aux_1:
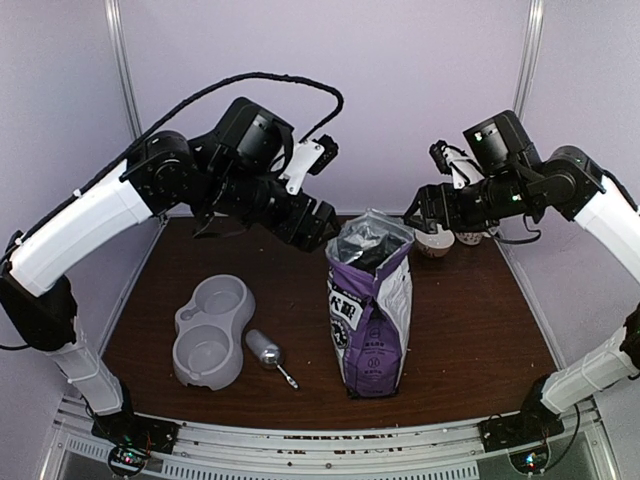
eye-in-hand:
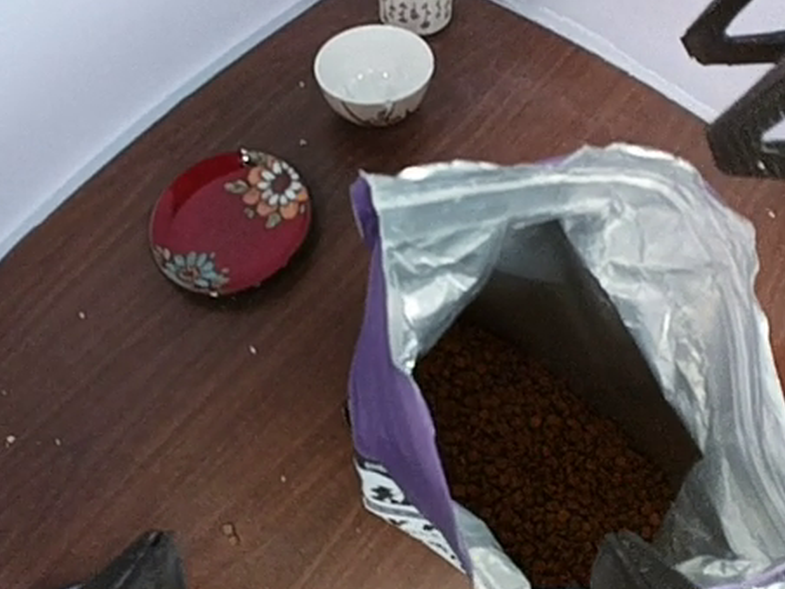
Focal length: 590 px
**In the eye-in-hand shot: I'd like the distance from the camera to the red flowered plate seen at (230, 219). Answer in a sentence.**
The depth is 54.0 cm.

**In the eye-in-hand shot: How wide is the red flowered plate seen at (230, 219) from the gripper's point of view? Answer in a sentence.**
I'd say 15.6 cm.

